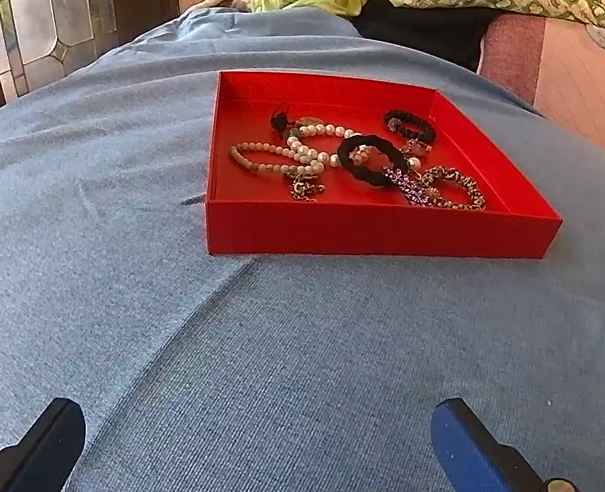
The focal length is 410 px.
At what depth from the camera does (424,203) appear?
0.871 feet

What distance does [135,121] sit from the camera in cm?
35.8

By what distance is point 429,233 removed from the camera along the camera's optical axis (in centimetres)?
23.6

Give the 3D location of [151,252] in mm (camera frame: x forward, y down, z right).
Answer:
(223, 3, -85)

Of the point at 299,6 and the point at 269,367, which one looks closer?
the point at 269,367

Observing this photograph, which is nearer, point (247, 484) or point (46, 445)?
point (46, 445)

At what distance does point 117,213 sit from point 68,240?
0.125ft

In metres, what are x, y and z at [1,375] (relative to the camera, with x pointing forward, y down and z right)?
(0.154, 0.061, -0.146)

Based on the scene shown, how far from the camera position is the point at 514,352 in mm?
193

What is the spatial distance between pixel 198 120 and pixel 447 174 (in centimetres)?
22.8

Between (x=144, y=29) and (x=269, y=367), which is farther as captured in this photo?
(x=144, y=29)

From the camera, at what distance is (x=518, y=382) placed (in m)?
0.18

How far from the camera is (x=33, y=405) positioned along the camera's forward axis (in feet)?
0.48

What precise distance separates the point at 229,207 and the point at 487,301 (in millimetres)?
155

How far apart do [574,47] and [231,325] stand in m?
0.71

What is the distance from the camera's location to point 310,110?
400mm

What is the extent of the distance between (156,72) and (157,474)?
0.45 m

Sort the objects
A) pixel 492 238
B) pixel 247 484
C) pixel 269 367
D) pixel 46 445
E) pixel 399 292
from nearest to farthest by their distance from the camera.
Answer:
pixel 46 445
pixel 247 484
pixel 269 367
pixel 399 292
pixel 492 238

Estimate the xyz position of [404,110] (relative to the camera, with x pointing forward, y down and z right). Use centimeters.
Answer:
(42.9, -15.0, 11.4)

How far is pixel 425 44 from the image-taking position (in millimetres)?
664

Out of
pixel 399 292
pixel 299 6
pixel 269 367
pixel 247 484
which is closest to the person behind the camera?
pixel 247 484

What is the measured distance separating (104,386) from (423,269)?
18.4 centimetres

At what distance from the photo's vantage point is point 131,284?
205 mm
